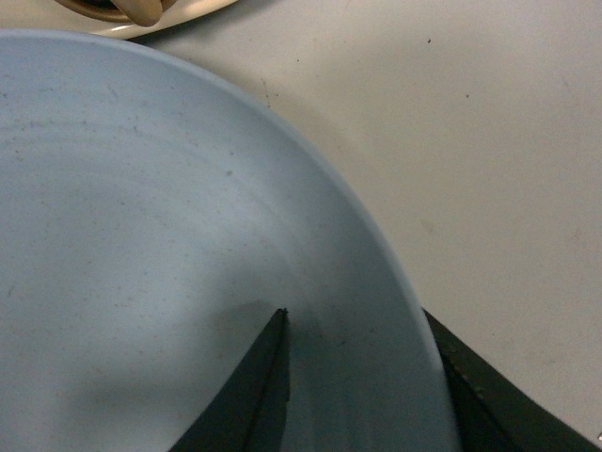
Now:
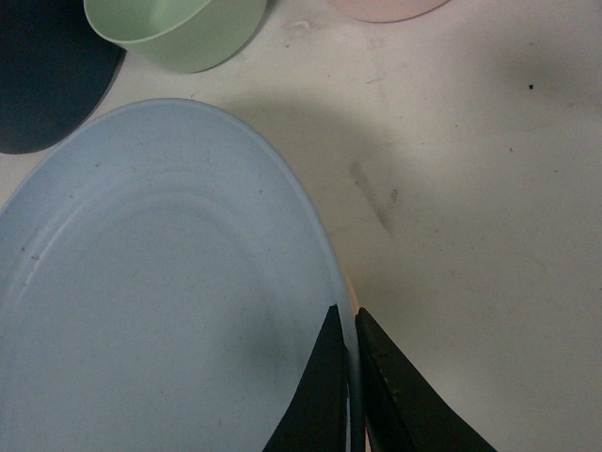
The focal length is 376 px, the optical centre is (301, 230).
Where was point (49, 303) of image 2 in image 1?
out of view
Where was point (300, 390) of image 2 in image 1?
on the gripper
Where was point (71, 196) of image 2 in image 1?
out of view
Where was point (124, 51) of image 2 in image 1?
out of view
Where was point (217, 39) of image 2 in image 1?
out of view
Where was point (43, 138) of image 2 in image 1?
out of view
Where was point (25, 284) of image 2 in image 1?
out of view
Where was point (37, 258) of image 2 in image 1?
out of view
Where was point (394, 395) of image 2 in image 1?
on the gripper
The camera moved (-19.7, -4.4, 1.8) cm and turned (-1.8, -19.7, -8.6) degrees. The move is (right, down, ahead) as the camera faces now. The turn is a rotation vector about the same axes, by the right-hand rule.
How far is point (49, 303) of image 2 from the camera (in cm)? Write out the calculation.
Match in image 1: out of view, so can't triangulate
Depth ≈ 18.0 cm
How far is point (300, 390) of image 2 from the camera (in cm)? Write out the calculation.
Match in image 1: it moves with the camera, so can't triangulate
Depth ≈ 7.1 cm
